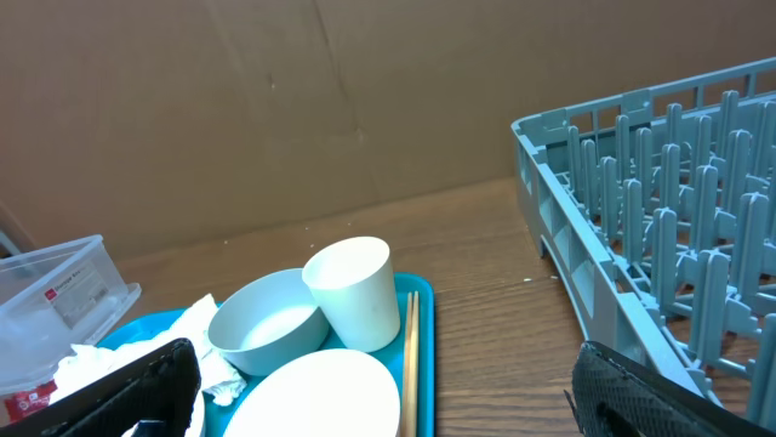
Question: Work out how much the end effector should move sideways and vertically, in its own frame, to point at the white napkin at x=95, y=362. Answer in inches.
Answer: Shift 11.9 in left and 9.3 in down.

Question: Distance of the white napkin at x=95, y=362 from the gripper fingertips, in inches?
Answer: Distance is 17.7 in.

